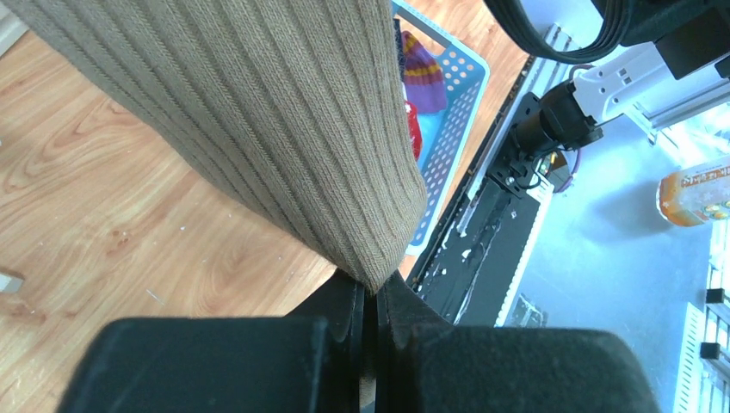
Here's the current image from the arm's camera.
Operator: Need depth of the spot at pixel [322, 167] from the camera.
Robot: 8.6 centimeters.
Operator: Estimate how far from the lens the spot at pixel [392, 194] is.
Robot: 10.1 centimeters.
Operator: How far off is the spot at pixel [66, 237] from whoever took this picture?
Robot: 33.9 centimeters.
